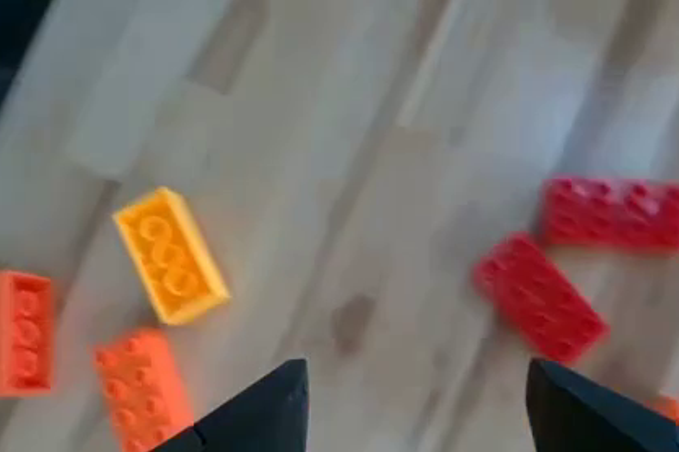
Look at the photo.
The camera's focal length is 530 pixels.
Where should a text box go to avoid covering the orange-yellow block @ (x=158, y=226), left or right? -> right
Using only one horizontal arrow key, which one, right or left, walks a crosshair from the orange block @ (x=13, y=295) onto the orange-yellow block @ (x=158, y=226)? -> right
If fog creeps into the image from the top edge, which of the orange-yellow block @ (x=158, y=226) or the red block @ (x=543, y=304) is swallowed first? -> the orange-yellow block
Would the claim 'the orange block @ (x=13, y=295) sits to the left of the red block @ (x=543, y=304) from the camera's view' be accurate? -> yes
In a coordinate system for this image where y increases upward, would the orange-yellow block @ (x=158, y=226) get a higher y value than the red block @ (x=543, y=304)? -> yes
